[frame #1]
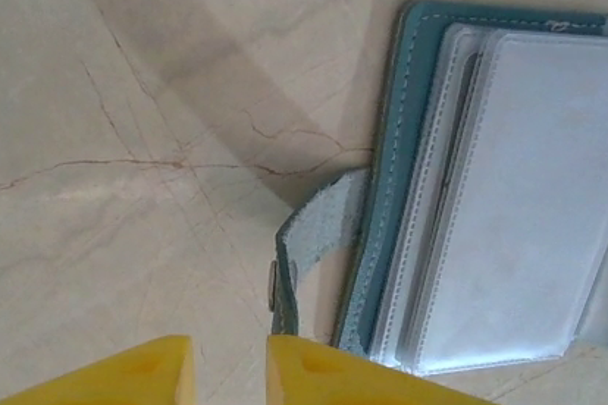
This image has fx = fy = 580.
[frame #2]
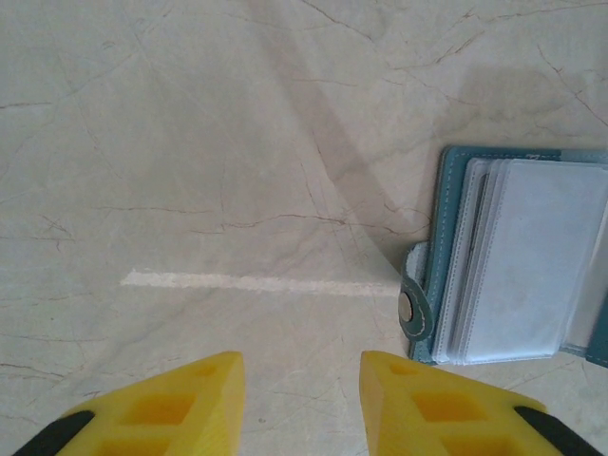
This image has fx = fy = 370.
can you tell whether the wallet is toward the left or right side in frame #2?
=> right
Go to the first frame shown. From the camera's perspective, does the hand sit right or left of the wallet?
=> left
